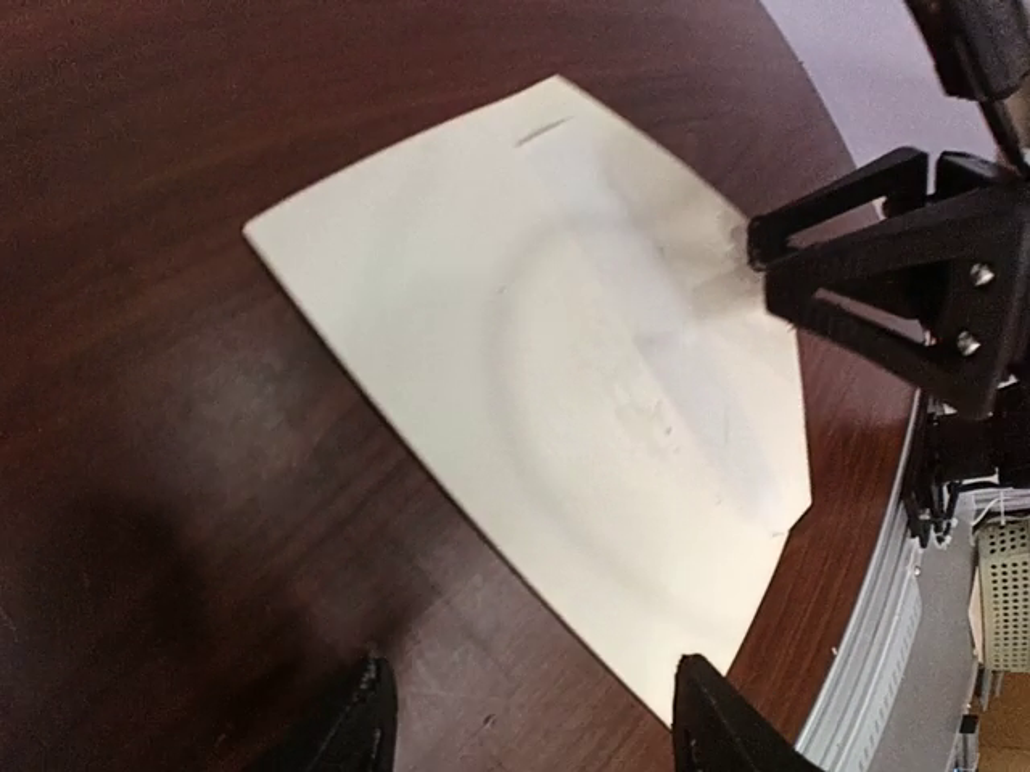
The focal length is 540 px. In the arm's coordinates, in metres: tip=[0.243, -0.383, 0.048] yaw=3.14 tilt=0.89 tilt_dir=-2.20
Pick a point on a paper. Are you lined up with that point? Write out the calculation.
Paper: at (531, 285)
Going straight down, the gripper lands at: (439, 646)
Gap right in the picture ≈ 0.026 m
Gap up in the picture ≈ 0.103 m
Picture right, in the arm's axes = (cos(yaw), sin(yaw)) = (cos(3.14), sin(3.14)) = (-1.000, 0.002)
Picture up, in the arm's axes = (-sin(yaw), cos(yaw)) = (-0.002, -1.000)
Move = gap right × picture right + gap up × picture up = 0.026 × (-1.000, 0.002) + 0.103 × (-0.002, -1.000) = (-0.026, -0.103) m
Goal = tip + move = (0.243, -0.383) + (-0.026, -0.103) = (0.217, -0.486) m
Length of the move = √((-0.026)² + (-0.103)²) = 0.106 m
Lined up (within 0.02 m)? 0.106 ≥ 0.02, so no
